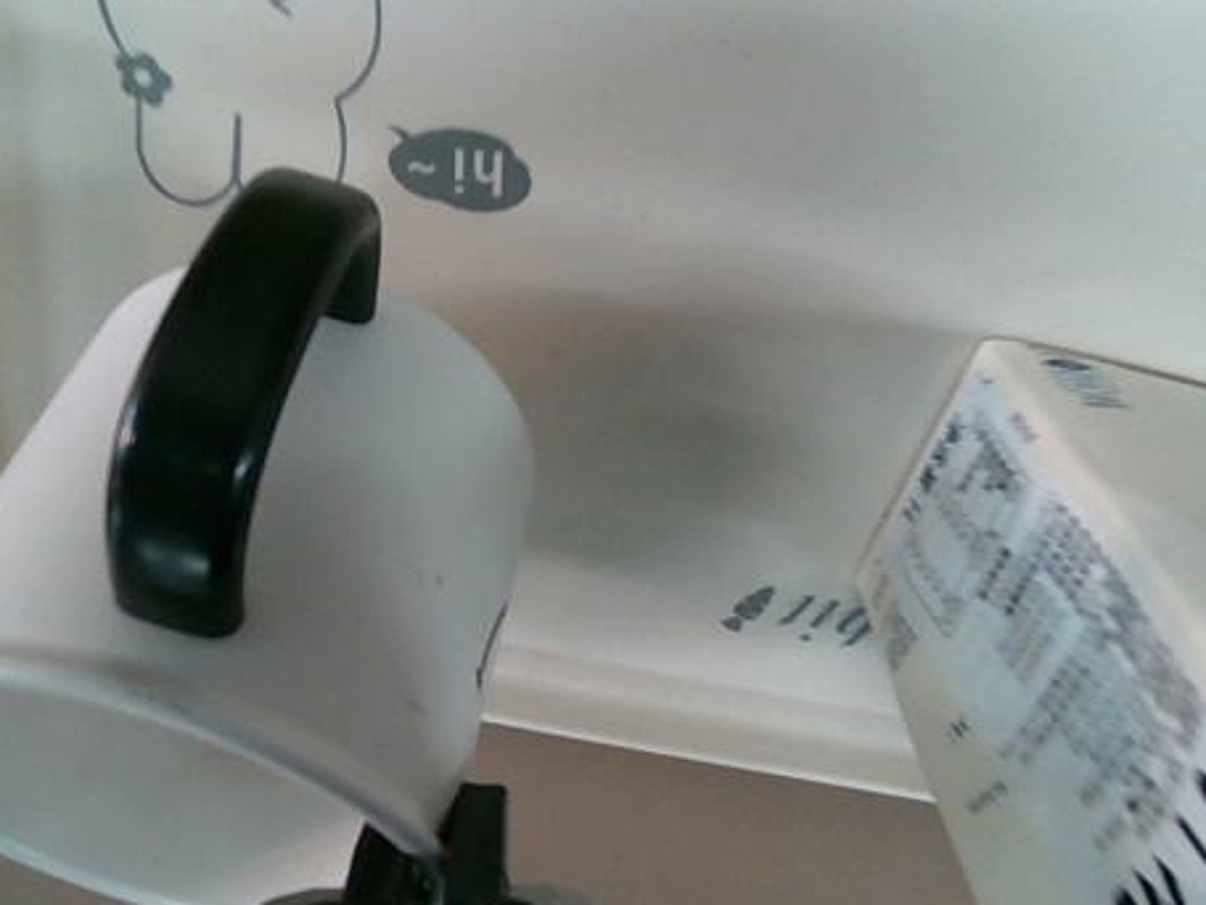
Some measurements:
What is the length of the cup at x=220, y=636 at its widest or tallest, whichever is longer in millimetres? 115
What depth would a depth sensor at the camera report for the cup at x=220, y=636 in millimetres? 123
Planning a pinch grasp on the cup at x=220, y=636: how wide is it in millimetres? 78
